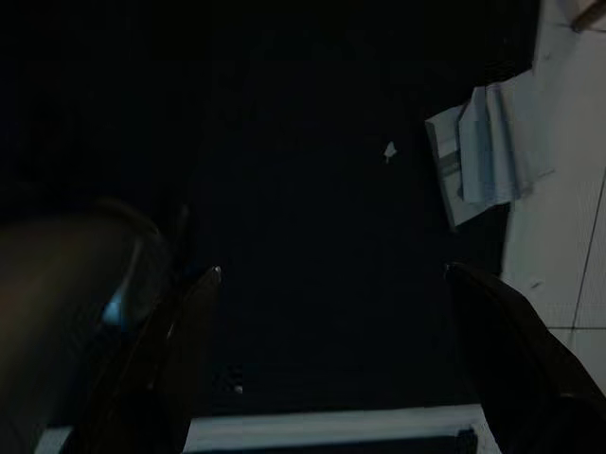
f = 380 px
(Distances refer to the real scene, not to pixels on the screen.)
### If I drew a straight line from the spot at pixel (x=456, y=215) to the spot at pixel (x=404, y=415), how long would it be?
15.4 inches.

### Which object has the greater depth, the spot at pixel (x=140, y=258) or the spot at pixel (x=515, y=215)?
The spot at pixel (x=515, y=215).

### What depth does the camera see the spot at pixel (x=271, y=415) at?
26.6 inches.

